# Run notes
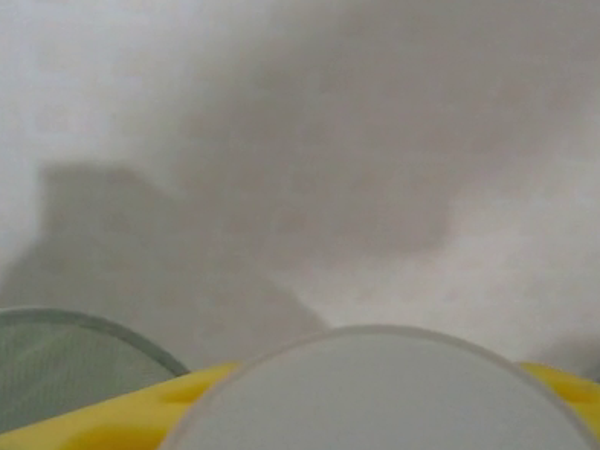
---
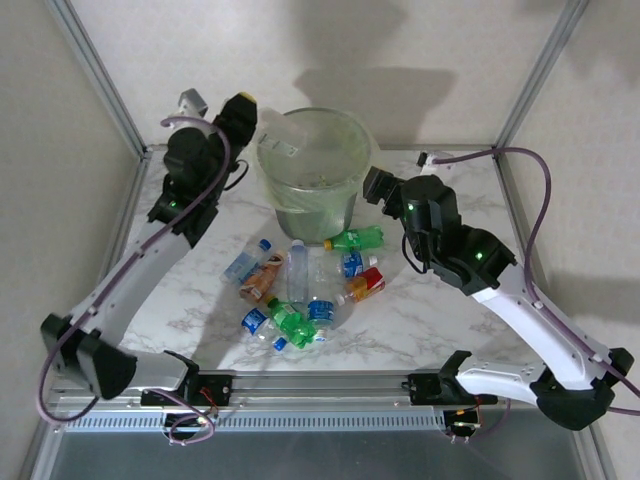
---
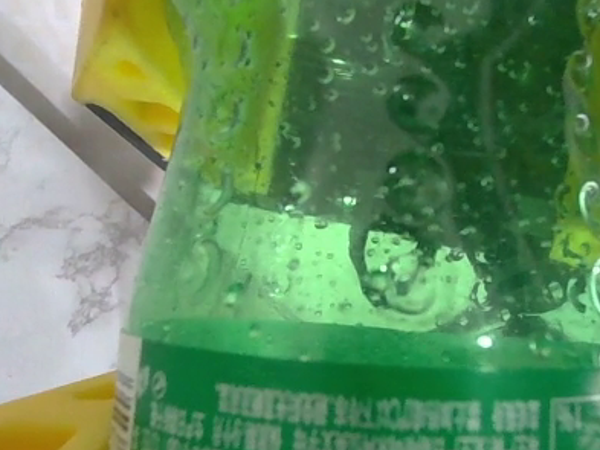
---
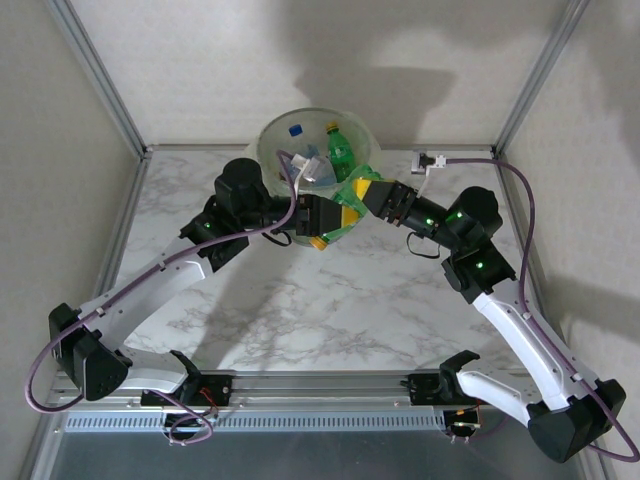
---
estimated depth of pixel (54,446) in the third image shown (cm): 7.6
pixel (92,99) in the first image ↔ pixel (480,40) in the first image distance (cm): 28.3
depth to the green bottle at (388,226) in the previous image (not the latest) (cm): 4.8
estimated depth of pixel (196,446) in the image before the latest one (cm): 4.8
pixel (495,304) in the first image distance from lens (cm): 64.1
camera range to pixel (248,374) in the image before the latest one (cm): 4.6
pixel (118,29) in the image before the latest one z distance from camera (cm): 7.4
